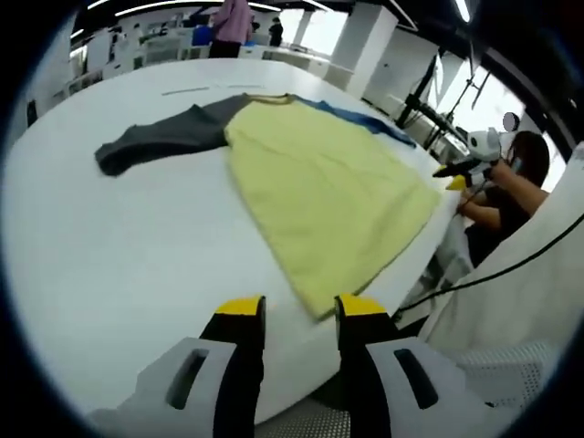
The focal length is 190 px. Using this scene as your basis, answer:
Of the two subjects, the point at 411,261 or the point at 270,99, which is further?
the point at 270,99

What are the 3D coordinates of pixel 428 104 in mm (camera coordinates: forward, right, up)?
(545, 507, 441)

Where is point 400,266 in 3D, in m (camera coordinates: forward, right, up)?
(0.202, 0.118, -0.060)

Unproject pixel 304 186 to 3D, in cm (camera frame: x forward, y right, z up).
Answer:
(23.3, 0.5, 3.6)

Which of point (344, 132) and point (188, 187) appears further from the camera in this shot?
point (344, 132)

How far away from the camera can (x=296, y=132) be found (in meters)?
0.31

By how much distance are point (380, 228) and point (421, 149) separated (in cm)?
52.9

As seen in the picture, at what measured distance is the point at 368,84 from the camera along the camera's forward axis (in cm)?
388.9

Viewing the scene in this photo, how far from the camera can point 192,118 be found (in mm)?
263

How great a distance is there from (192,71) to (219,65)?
171mm

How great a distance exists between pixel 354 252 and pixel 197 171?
0.20m

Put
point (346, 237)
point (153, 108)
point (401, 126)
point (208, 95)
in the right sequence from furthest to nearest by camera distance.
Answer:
point (401, 126)
point (208, 95)
point (153, 108)
point (346, 237)

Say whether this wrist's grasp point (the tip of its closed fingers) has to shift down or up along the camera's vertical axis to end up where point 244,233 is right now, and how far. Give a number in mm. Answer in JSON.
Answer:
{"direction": "up", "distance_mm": 35}

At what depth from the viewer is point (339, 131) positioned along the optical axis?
0.37 m

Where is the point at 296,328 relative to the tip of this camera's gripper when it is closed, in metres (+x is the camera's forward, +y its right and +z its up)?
(0.009, 0.000, -0.037)

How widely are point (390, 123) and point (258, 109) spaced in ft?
1.70

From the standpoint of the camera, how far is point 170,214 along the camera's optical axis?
156 millimetres

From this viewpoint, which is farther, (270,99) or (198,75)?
(198,75)

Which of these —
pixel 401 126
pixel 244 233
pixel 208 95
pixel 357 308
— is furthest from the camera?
pixel 401 126

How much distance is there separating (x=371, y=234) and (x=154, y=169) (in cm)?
27.3

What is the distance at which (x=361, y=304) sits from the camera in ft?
0.32

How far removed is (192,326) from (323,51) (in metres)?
5.53

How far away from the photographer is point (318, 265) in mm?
174

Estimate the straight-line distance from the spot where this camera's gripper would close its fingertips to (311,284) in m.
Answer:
0.04

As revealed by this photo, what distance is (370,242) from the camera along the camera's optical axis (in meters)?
0.21

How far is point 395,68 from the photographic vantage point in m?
3.22

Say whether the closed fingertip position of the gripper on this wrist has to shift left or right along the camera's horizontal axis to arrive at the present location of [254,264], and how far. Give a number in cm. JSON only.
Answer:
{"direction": "left", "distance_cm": 3.6}
